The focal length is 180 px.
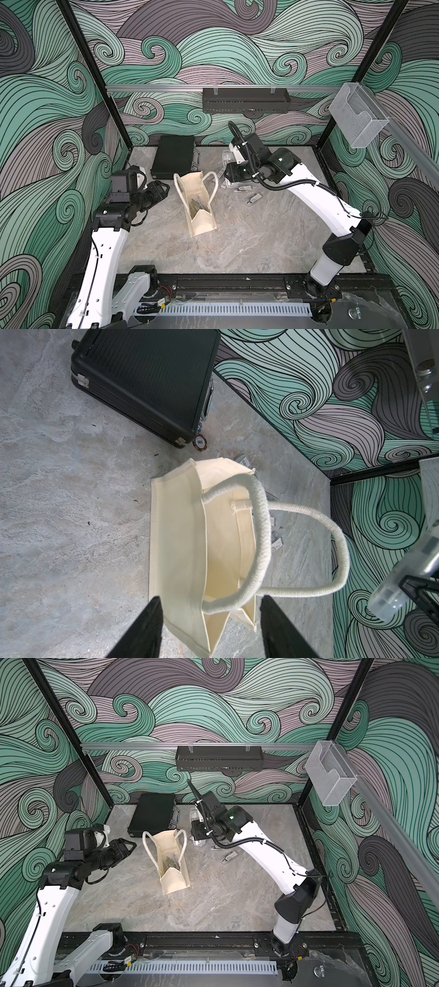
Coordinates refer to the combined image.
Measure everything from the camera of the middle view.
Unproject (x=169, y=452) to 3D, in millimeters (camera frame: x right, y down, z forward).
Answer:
(-106, -81, 382)

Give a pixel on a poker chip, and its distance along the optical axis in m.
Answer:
(200, 441), 0.444 m

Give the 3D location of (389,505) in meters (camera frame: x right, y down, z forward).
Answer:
(0.687, 0.047, 0.776)

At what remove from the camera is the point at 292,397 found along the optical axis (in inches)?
23.92

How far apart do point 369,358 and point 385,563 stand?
2.188 feet

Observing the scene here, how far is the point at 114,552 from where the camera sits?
28.7cm

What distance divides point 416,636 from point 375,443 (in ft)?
2.02

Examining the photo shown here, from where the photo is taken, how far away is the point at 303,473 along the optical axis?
0.77 metres

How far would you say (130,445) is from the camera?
0.33 metres

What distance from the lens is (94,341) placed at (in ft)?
0.91

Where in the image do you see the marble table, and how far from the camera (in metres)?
(23, 499), 0.232 metres

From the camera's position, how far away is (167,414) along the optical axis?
13.04 inches

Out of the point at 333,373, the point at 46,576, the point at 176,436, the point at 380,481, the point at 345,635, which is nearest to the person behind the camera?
the point at 46,576

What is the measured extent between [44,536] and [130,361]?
0.29 meters

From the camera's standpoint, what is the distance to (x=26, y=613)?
8.51 inches

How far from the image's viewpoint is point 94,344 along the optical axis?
0.900ft

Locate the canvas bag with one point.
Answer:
(179, 542)

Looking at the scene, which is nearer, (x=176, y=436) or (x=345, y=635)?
(x=176, y=436)

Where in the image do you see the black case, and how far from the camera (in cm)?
(145, 372), 32.1 cm

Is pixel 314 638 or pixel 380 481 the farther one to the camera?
pixel 380 481

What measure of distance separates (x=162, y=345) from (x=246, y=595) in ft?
1.38
